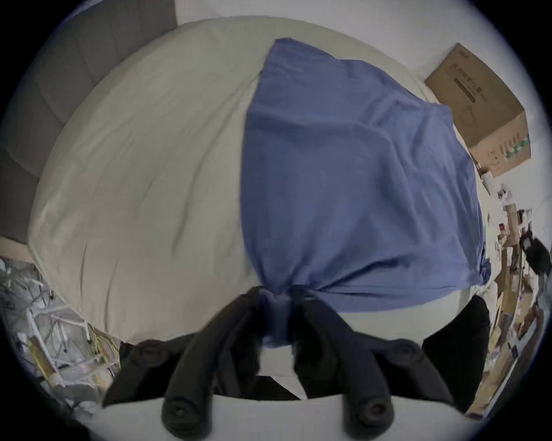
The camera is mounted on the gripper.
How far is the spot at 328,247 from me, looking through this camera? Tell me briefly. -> The spot at 328,247 is at a depth of 12.8 centimetres.
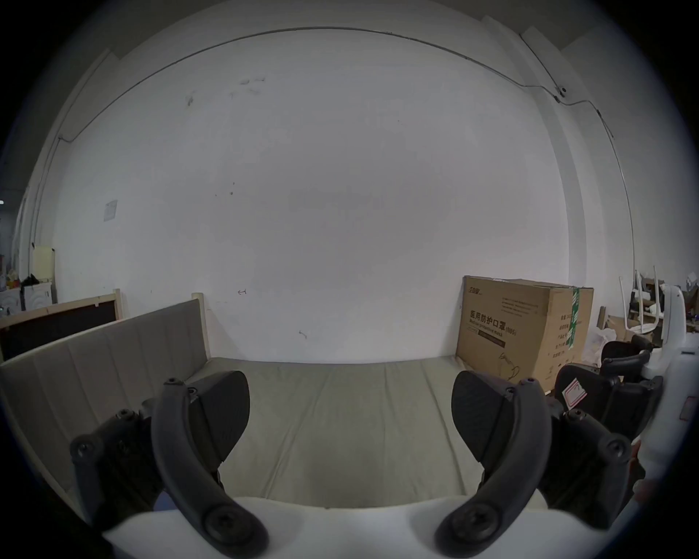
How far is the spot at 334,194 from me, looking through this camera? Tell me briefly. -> The spot at 334,194 is at a depth of 102.3 centimetres.
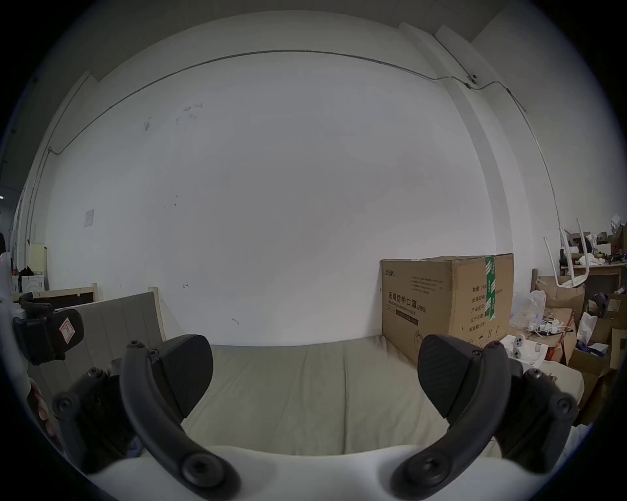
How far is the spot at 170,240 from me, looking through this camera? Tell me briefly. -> The spot at 170,240 is at a depth of 100.3 centimetres.
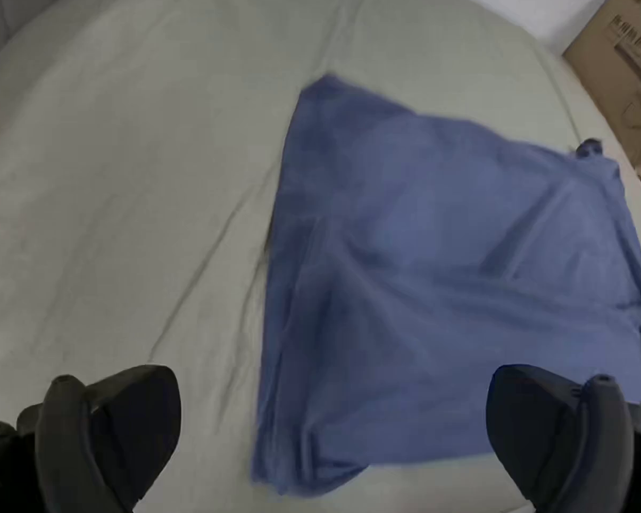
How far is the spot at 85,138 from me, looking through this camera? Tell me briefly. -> The spot at 85,138 is at a depth of 20.3 centimetres.
